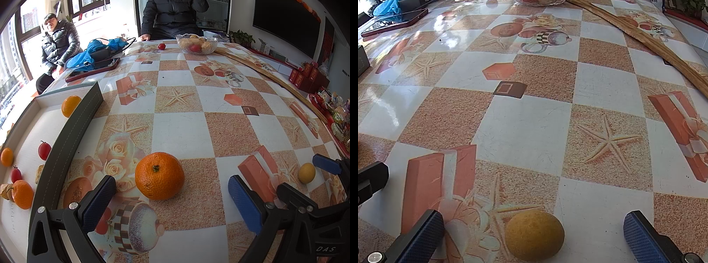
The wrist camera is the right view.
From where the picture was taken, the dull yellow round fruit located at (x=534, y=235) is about 8.9 centimeters away.
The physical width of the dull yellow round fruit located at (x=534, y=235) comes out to 2.8 centimeters.
